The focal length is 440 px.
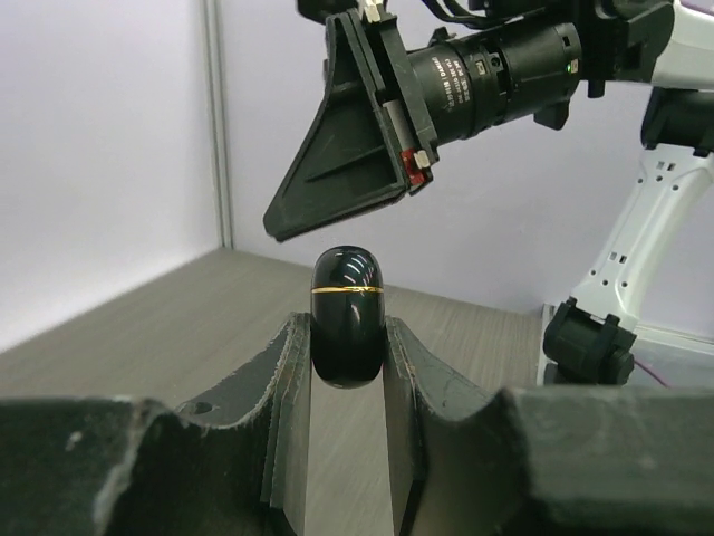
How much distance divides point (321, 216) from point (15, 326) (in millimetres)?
666

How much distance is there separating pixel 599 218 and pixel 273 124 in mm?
643

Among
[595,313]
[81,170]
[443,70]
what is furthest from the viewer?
[81,170]

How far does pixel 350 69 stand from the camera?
233 mm

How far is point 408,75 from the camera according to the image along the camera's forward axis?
22.7cm

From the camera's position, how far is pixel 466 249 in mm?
825

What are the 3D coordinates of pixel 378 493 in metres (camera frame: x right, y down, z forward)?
(0.020, 0.219, 0.429)

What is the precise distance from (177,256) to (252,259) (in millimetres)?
157

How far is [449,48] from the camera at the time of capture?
24.3 centimetres

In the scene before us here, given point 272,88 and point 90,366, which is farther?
point 272,88

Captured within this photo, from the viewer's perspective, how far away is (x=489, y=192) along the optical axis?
2.542 feet

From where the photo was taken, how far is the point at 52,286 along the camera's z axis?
70.3cm

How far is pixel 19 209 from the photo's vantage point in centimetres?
63.7

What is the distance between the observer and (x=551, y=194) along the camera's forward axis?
2.421ft

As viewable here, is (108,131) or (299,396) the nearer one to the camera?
(299,396)

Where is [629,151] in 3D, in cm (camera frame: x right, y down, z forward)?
(42.2, -18.5, 67.3)

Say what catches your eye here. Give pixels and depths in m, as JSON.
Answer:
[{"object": "glossy black charging case", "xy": [347, 316], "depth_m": 0.126}]

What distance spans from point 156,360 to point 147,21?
59.1cm
